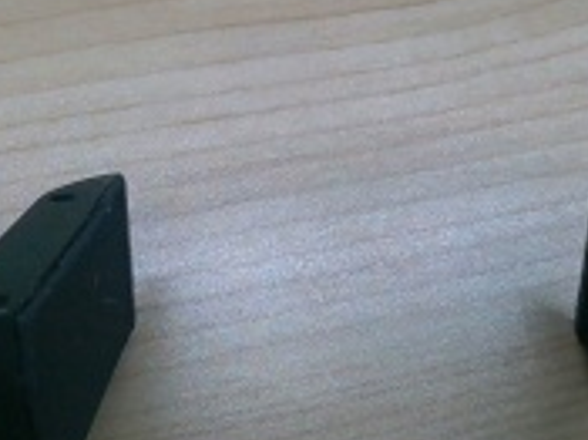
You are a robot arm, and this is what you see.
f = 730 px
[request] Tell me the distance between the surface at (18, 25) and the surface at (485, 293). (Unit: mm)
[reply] 97 millimeters
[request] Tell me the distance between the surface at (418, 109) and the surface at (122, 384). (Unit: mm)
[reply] 67 millimeters
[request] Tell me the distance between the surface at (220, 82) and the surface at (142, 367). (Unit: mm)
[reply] 52 millimeters
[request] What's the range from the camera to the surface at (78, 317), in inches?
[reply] 3.0 inches
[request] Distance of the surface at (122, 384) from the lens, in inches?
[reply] 4.1 inches
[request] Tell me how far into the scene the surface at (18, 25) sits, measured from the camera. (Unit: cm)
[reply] 13.5 centimeters
